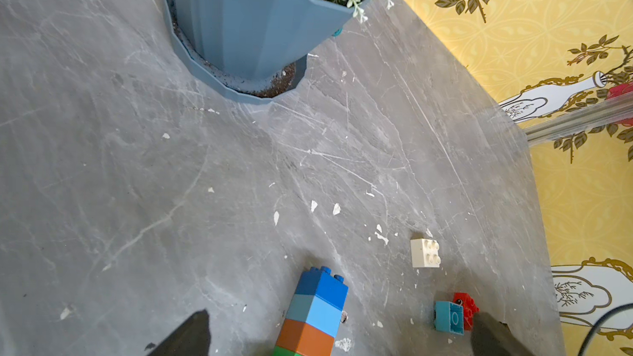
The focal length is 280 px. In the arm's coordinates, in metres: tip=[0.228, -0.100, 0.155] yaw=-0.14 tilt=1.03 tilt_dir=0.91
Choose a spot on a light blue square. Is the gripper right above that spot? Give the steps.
Light blue square: pixel (318, 311)
Spot straight below the gripper: (202, 305)
Error right in the picture ~ 0.079 m
Error up in the picture ~ -0.006 m
Picture right, in the arm's axes = (cos(yaw), sin(yaw)) = (cos(-0.14), sin(-0.14)) = (0.990, -0.140)
Picture up, in the arm's axes = (-sin(yaw), cos(yaw)) = (0.140, 0.990)
Move = error right * picture right + error up * picture up = 0.079 * (0.990, -0.140) + (-0.006) * (0.140, 0.990) = (0.077, -0.017) m
Target = tip + move = (0.228, -0.100) + (0.077, -0.017) = (0.305, -0.117) m
Length of the move = sqrt(0.077**2 + (-0.017)**2) = 0.079 m
Lined up (within 0.02 m)? 0.079 >= 0.02, so no
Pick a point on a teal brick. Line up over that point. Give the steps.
Teal brick: pixel (449, 318)
Spot straight below the gripper: (202, 305)
Error right in the picture ~ 0.280 m
Error up in the picture ~ -0.021 m
Picture right, in the arm's axes = (cos(yaw), sin(yaw)) = (cos(-0.14), sin(-0.14)) = (0.990, -0.140)
Picture up, in the arm's axes = (-sin(yaw), cos(yaw)) = (0.140, 0.990)
Move = error right * picture right + error up * picture up = 0.280 * (0.990, -0.140) + (-0.021) * (0.140, 0.990) = (0.274, -0.060) m
Target = tip + move = (0.228, -0.100) + (0.274, -0.060) = (0.502, -0.160) m
Length of the move = sqrt(0.274**2 + (-0.060)**2) = 0.280 m
Lined up already (within 0.02 m)? 0.280 >= 0.02, so no
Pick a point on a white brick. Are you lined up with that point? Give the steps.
White brick: pixel (424, 252)
Spot straight below the gripper: (202, 305)
Error right in the picture ~ 0.247 m
Error up in the picture ~ 0.049 m
Picture right, in the arm's axes = (cos(yaw), sin(yaw)) = (cos(-0.14), sin(-0.14)) = (0.990, -0.140)
Picture up, in the arm's axes = (-sin(yaw), cos(yaw)) = (0.140, 0.990)
Move = error right * picture right + error up * picture up = 0.247 * (0.990, -0.140) + 0.049 * (0.140, 0.990) = (0.251, 0.014) m
Target = tip + move = (0.228, -0.100) + (0.251, 0.014) = (0.479, -0.086) m
Length of the move = sqrt(0.251**2 + 0.014**2) = 0.251 m
Lined up (within 0.02 m)? 0.251 >= 0.02, so no
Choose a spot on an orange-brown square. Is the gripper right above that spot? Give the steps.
Orange-brown square: pixel (307, 341)
Spot straight below the gripper: (202, 305)
Error right in the picture ~ 0.069 m
Error up in the picture ~ -0.024 m
Picture right, in the arm's axes = (cos(yaw), sin(yaw)) = (cos(-0.14), sin(-0.14)) = (0.990, -0.140)
Picture up, in the arm's axes = (-sin(yaw), cos(yaw)) = (0.140, 0.990)
Move = error right * picture right + error up * picture up = 0.069 * (0.990, -0.140) + (-0.024) * (0.140, 0.990) = (0.065, -0.033) m
Target = tip + move = (0.228, -0.100) + (0.065, -0.033) = (0.293, -0.133) m
Length of the move = sqrt(0.065**2 + (-0.033)**2) = 0.073 m
Lined up (within 0.02 m)? 0.073 >= 0.02, so no
